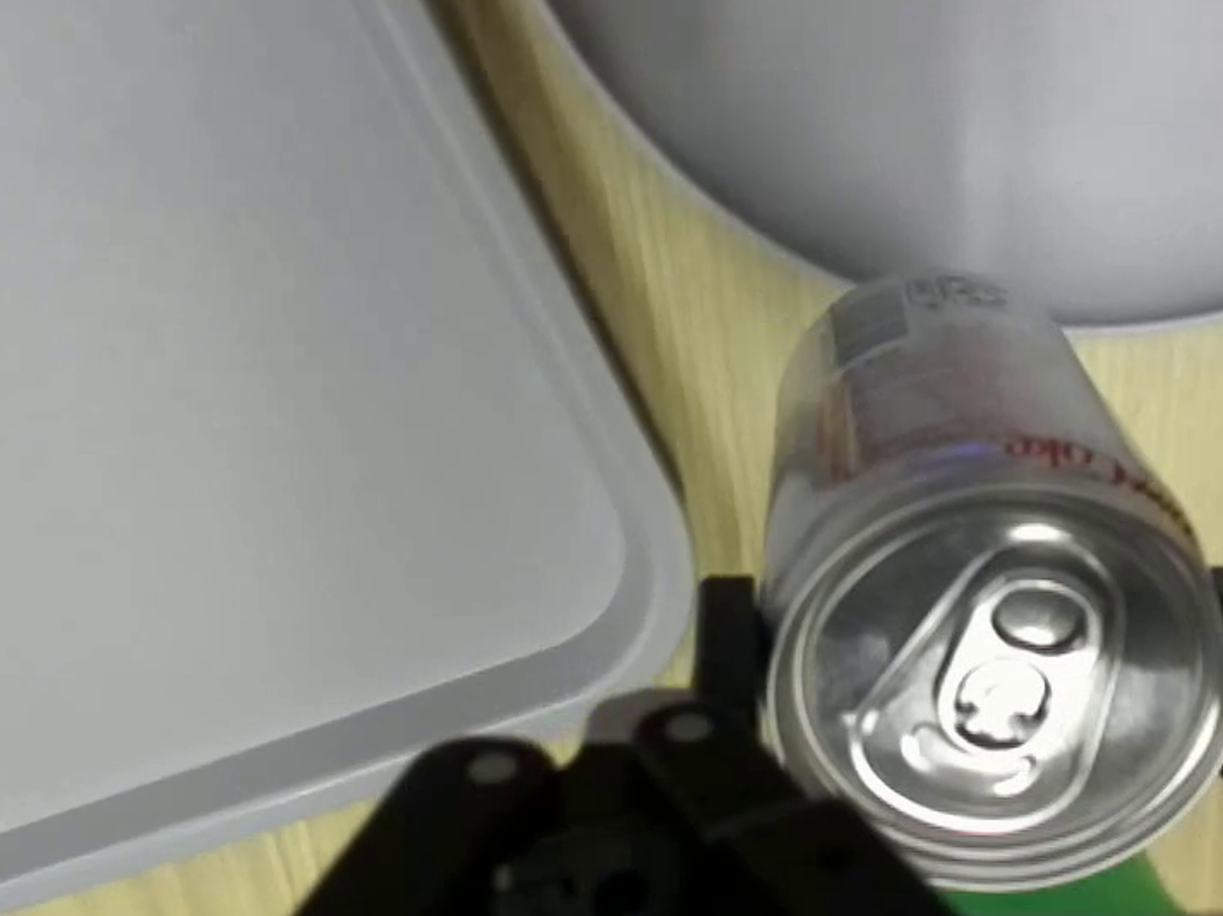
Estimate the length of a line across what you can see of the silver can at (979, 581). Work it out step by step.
True size ≈ 5.1 cm
Edges: (765, 587), (1207, 575)
Apparent size = sqrt((1207 - 765)^2 + (587 - 575)^2) = 442 px
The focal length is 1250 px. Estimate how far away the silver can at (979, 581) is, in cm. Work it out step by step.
Distance = focal length * true size / apparent size = 1250 * 5.1 / 442 = 14.4 cm
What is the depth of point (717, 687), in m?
0.136
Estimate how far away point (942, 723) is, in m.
0.151
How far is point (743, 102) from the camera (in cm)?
27.8
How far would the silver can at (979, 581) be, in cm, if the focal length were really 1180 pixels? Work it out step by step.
Distance = focal length * true size / apparent size = 1180 * 5.1 / 442 = 13.6 cm
